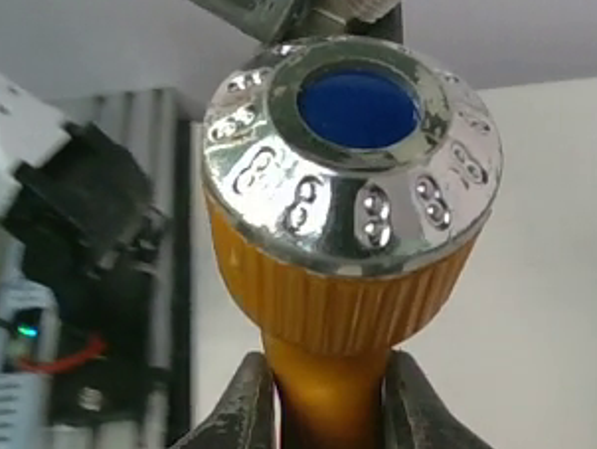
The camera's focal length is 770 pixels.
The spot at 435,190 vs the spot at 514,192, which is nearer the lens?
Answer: the spot at 435,190
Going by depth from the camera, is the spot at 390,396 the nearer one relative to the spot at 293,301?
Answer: no
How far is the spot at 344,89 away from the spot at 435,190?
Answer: approximately 0.02 m
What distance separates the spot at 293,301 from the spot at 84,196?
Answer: approximately 0.41 m
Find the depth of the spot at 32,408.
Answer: approximately 0.52 m
